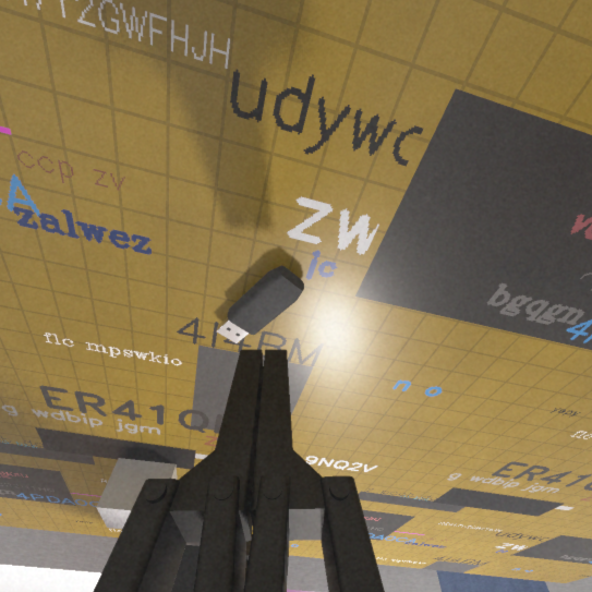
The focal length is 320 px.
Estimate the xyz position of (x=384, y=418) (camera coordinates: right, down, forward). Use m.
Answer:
(0.058, 0.079, 0.209)

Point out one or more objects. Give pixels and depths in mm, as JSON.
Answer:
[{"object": "block", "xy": [129, 487], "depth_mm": 241}, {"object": "plug", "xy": [262, 304], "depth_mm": 139}]

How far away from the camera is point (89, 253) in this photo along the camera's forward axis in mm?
136

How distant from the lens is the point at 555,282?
0.454ft

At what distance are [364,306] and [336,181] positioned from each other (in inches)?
2.39

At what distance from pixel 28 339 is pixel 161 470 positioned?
5.72 inches

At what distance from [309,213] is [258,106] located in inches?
1.52

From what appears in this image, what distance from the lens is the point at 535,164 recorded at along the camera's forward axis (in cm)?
10.8

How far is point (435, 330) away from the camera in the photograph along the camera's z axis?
0.158 meters

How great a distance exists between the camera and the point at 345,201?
0.389ft

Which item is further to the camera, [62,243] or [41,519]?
[41,519]

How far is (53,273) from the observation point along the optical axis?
14.3cm

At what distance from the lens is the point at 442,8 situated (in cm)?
8.5

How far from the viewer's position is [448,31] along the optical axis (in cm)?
8.8

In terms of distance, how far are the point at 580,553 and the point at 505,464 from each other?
284 millimetres

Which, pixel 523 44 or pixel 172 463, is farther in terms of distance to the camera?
pixel 172 463

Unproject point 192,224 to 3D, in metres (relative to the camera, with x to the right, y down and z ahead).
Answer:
(-0.040, -0.028, 0.126)

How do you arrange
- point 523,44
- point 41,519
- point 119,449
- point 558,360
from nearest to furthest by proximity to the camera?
1. point 523,44
2. point 558,360
3. point 119,449
4. point 41,519
